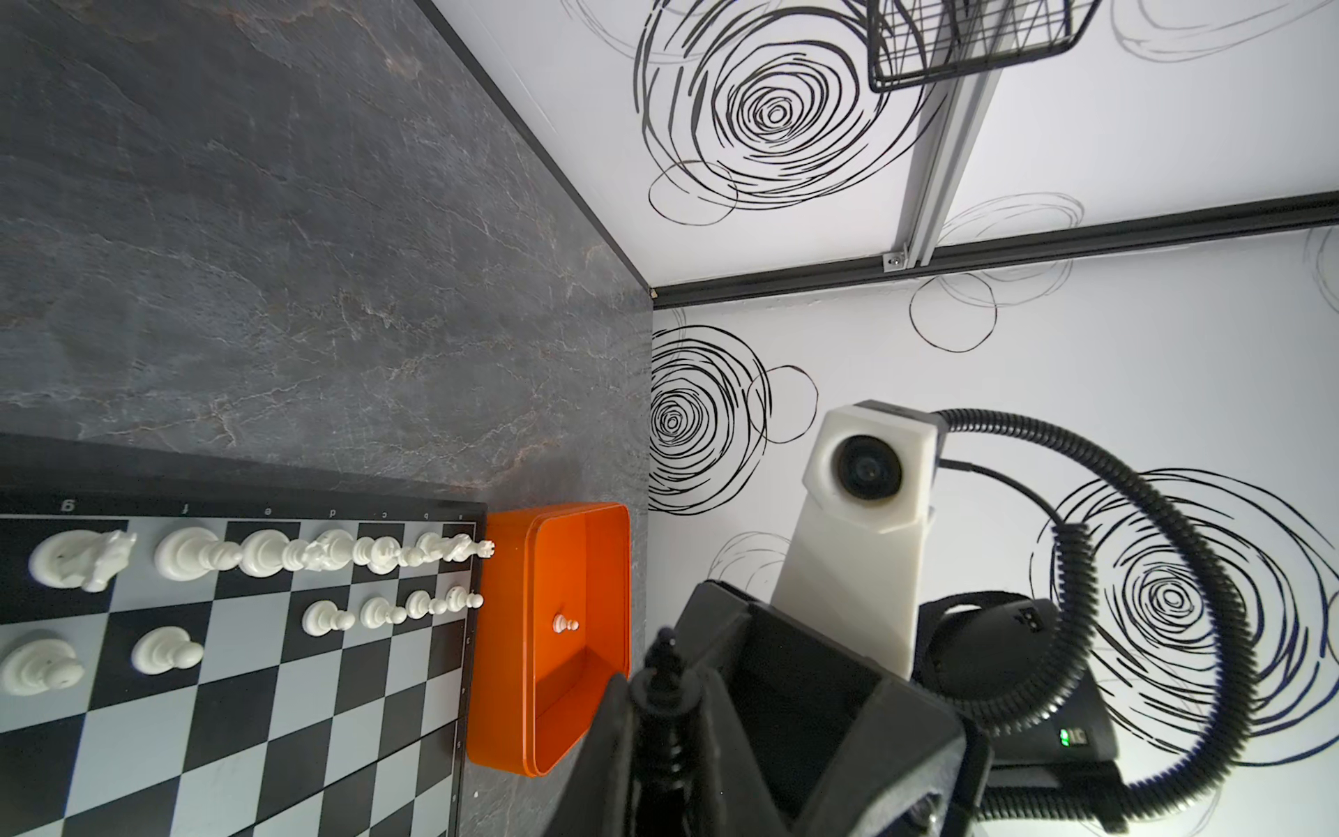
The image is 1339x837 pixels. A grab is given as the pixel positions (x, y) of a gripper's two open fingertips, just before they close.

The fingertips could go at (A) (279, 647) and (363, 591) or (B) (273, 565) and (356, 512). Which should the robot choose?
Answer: A

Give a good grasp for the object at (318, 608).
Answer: [[283, 604], [358, 626]]

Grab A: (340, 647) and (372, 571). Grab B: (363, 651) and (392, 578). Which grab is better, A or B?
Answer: B

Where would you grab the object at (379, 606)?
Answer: [[365, 640], [390, 587]]

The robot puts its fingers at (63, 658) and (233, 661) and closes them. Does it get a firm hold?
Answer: Yes

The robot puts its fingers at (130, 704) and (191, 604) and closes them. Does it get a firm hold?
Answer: Yes

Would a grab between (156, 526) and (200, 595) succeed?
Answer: Yes

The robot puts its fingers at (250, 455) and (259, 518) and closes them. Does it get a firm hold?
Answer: No

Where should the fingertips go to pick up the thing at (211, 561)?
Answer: [[179, 607], [208, 501]]

